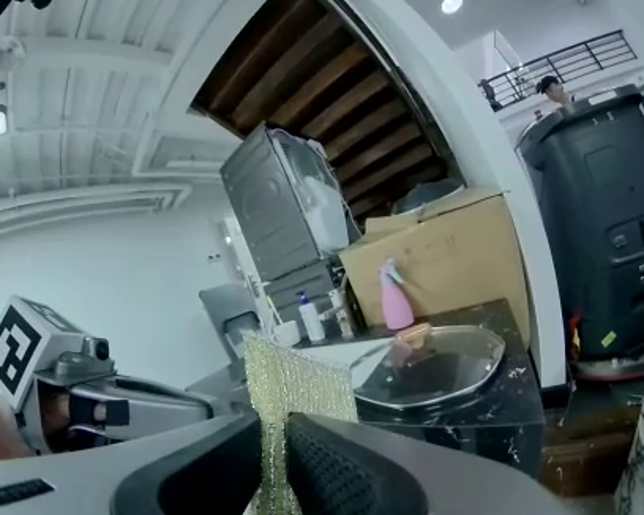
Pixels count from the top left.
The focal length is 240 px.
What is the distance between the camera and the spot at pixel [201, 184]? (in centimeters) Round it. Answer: 300 cm
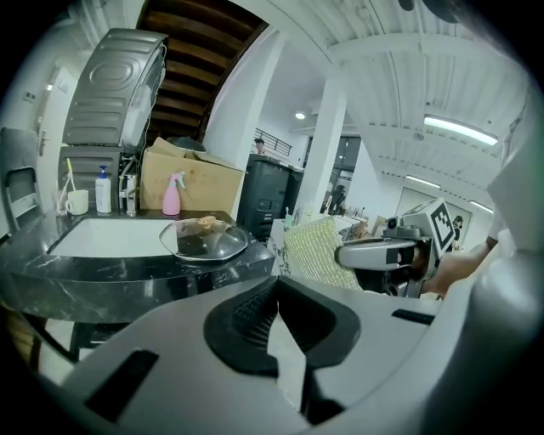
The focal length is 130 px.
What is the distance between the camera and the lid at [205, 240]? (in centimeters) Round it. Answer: 41 cm
